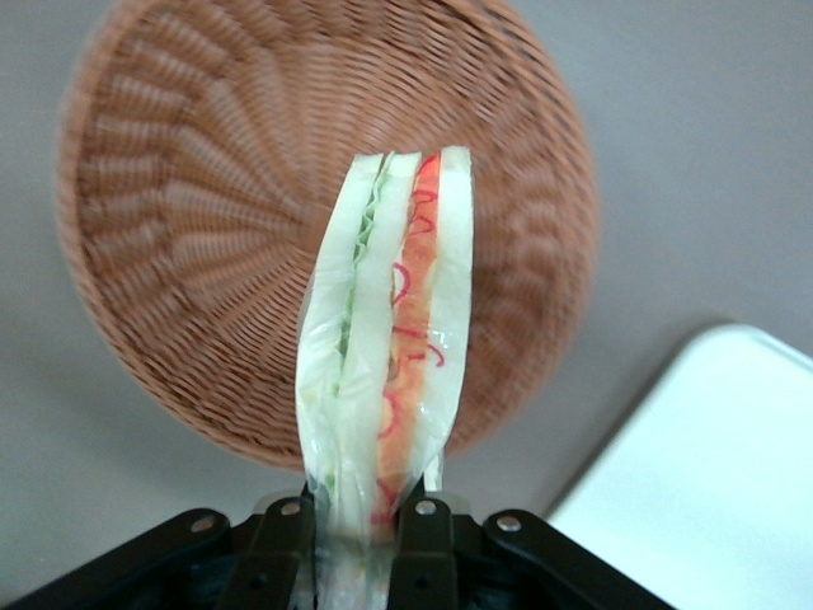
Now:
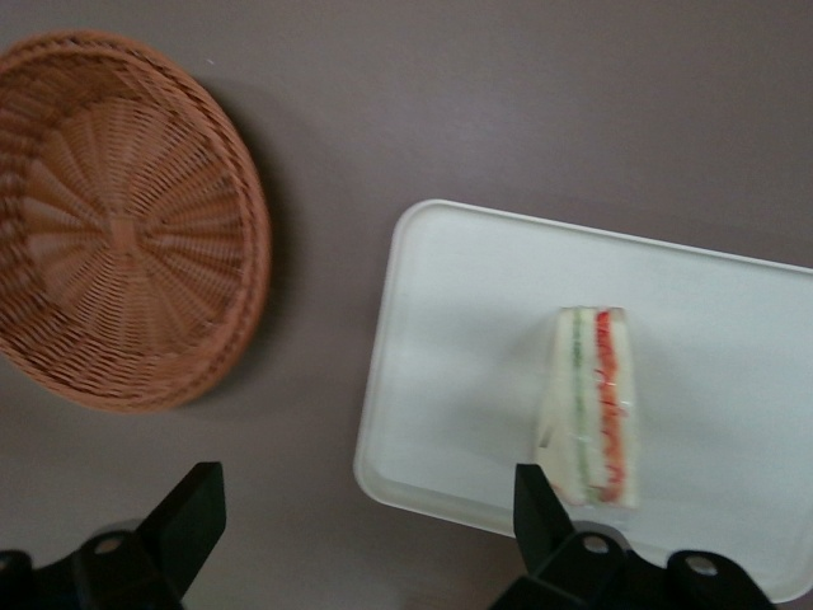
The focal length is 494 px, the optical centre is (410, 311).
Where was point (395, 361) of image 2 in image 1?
[608, 476]
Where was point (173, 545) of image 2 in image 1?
on the gripper
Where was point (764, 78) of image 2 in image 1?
out of view
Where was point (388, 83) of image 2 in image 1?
[768, 162]
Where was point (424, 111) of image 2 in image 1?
[795, 214]
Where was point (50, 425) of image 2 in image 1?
[116, 414]
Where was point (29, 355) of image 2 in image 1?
[145, 354]
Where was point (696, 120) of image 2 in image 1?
out of view
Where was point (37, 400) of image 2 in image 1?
[106, 381]
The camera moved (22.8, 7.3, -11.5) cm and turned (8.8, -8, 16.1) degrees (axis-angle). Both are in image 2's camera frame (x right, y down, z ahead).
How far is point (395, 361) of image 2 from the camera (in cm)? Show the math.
In image 1: (608, 476)
Lens distortion: small
With the camera's turn undone = (608, 476) rotated by (-8.8, 8, -16.1) degrees = (764, 499)
Parallax in x = 764 - 395 = 369 px
Pixels from centre = 764 - 410 = 354 px
Depth = (focal length * move right - pixels from centre * move ahead) / parallax = (494 * 22.8 - 354 * (-11.5)) / 369 = (11263.2 - (-4071)) / 369 = 15334.2 / 369 = 41.6 cm
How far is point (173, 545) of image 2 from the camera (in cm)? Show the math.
In image 1: it moves with the camera, so can't triangulate
Estimated depth ~ 11.6 cm
